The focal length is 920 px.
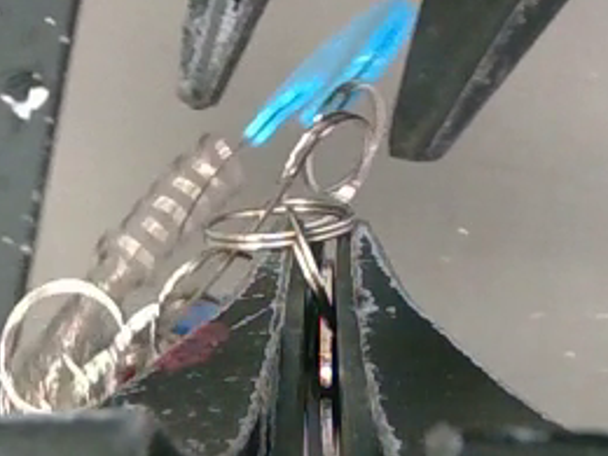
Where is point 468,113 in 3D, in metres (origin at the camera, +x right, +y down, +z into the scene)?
(0.028, -0.019, 0.153)

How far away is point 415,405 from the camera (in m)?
0.083

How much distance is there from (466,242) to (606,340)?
86 mm

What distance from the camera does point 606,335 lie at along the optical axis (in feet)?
1.478

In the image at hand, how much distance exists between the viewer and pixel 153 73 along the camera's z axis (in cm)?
41.9

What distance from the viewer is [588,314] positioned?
1.474 feet

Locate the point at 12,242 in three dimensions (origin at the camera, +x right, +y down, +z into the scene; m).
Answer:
(-0.124, 0.005, 0.400)

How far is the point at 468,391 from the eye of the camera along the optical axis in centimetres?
8.7

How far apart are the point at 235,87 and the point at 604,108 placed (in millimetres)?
190

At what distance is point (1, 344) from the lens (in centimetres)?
39.1

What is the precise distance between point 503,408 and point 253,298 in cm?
3.9

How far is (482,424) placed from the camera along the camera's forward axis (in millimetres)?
79

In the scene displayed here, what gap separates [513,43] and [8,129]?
0.305 metres

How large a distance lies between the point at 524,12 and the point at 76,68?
0.307 meters

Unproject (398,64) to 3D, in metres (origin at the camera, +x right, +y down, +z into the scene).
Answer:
(0.046, -0.080, 0.441)

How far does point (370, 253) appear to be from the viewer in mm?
133

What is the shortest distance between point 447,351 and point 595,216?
0.380 metres

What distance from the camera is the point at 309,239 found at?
0.450ft
